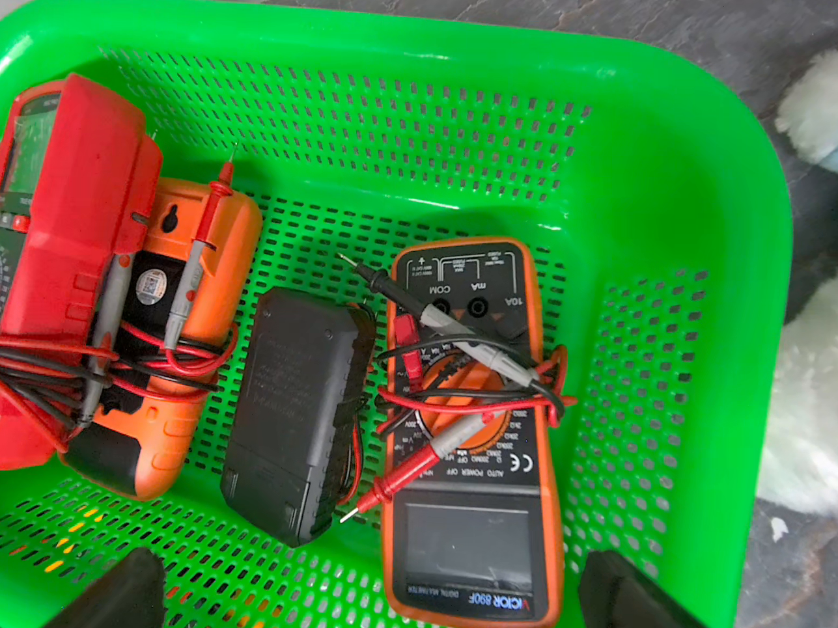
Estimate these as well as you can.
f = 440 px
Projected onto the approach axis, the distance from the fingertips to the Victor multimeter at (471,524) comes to 8 cm.
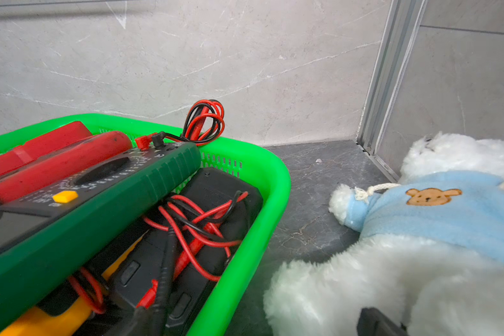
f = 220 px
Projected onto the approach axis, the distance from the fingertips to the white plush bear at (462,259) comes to 5 cm.
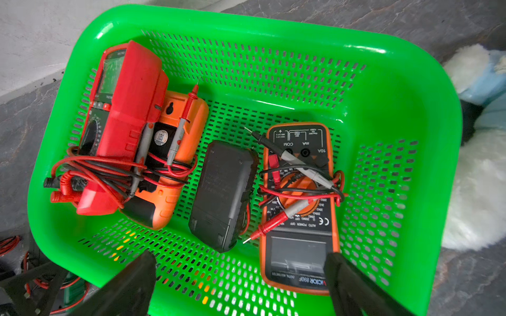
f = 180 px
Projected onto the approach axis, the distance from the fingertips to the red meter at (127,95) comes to 12 cm.
